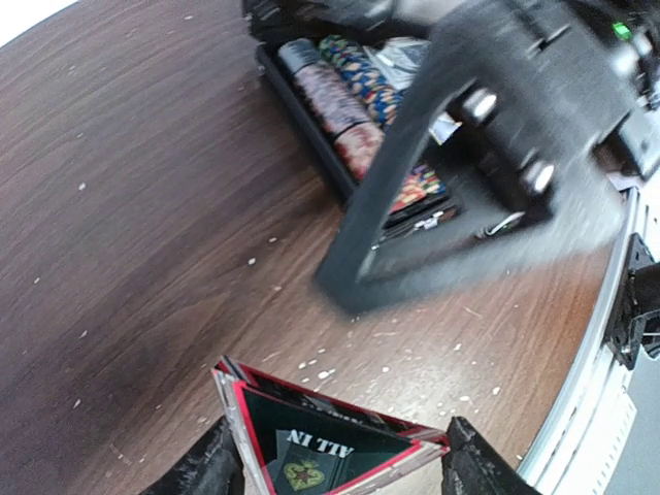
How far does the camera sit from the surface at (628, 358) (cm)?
It's 29.4 centimeters away.
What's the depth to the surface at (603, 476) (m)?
Roughly 0.246 meters from the viewpoint.
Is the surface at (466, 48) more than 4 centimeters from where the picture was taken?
Yes
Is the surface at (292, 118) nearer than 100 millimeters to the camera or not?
No
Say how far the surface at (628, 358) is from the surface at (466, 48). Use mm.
Roughly 416 millimeters.
